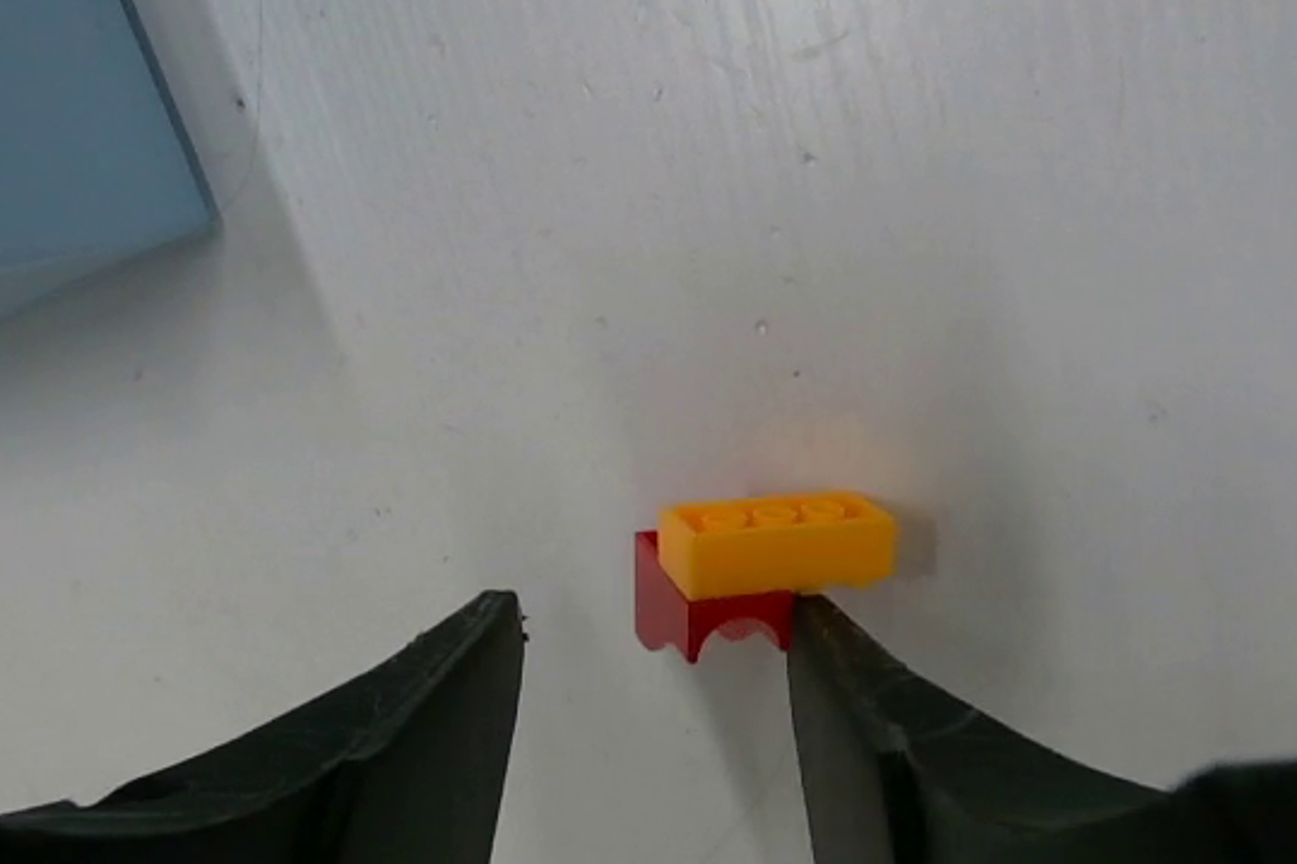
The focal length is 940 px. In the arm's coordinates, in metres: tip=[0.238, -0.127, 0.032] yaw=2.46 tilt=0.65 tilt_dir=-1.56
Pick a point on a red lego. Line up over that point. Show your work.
Red lego: at (667, 619)
Where the gripper would land: (653, 606)
Error right in the image ≈ 0.003 m
Error up in the image ≈ 0.000 m
Image right, in the arm's axes = (cos(yaw), sin(yaw)) = (cos(2.46), sin(2.46)) = (-0.777, 0.630)
Image up, in the arm's axes = (-sin(yaw), cos(yaw)) = (-0.630, -0.777)
Move = error right × image right + error up × image up = 0.003 × (-0.777, 0.630) + 0.000 × (-0.630, -0.777) = (-0.002, 0.002) m
New position = tip + move = (0.238, -0.127) + (-0.002, 0.002) = (0.236, -0.125) m
Length of the move = √((-0.002)² + 0.002²) = 0.003 m
Lined up before the move (within 0.02 m)? 0.003 < 0.02, so yes
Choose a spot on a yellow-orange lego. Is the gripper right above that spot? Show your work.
Yellow-orange lego: at (790, 540)
Where the gripper would land: (653, 606)
Error right in the image ≈ 0.023 m
Error up in the image ≈ 0.017 m
Image right, in the arm's axes = (cos(yaw), sin(yaw)) = (cos(2.46), sin(2.46)) = (-0.777, 0.630)
Image up, in the arm's axes = (-sin(yaw), cos(yaw)) = (-0.630, -0.777)
Move = error right × image right + error up × image up = 0.023 × (-0.777, 0.630) + 0.017 × (-0.630, -0.777) = (-0.029, 0.001) m
New position = tip + move = (0.238, -0.127) + (-0.029, 0.001) = (0.209, -0.126) m
Length of the move = √((-0.029)² + 0.001²) = 0.029 m
Lined up (within 0.02 m)? 0.029 ≥ 0.02, so no
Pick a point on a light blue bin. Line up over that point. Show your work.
Light blue bin: at (54, 167)
Where the gripper would land: (653, 606)
Error right in the image ≈ -0.103 m
Error up in the image ≈ 0.066 m
Image right, in the arm's axes = (cos(yaw), sin(yaw)) = (cos(2.46), sin(2.46)) = (-0.777, 0.630)
Image up, in the arm's axes = (-sin(yaw), cos(yaw)) = (-0.630, -0.777)
Move = error right × image right + error up × image up = -0.103 × (-0.777, 0.630) + 0.066 × (-0.630, -0.777) = (0.038, -0.116) m
New position = tip + move = (0.238, -0.127) + (0.038, -0.116) = (0.276, -0.243) m
Length of the move = √(0.038² + (-0.116)²) = 0.122 m
Lined up before the move (within 0.02 m)? 0.122 ≥ 0.02, so no
